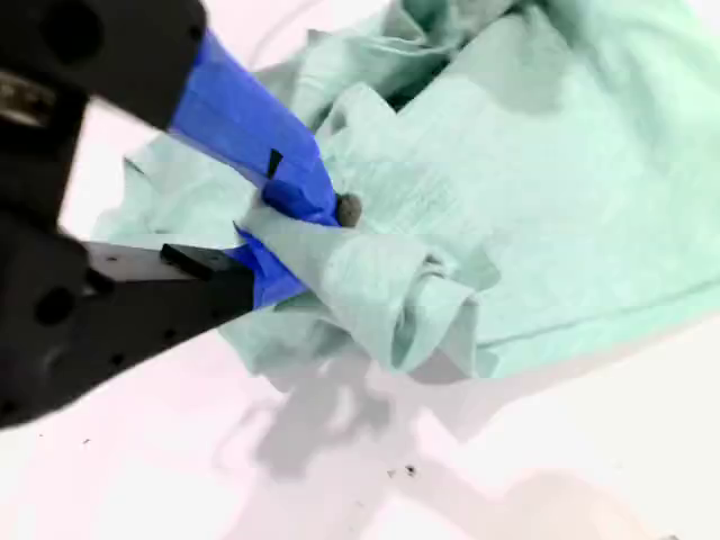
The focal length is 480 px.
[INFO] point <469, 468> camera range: 16.1 centimetres.
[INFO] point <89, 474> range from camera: 24.3 centimetres.
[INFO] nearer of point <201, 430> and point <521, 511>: Point <521, 511>.
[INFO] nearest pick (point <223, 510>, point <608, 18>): Point <608, 18>.
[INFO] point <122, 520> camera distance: 22.8 centimetres.
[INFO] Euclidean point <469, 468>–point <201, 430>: 12.0 centimetres.
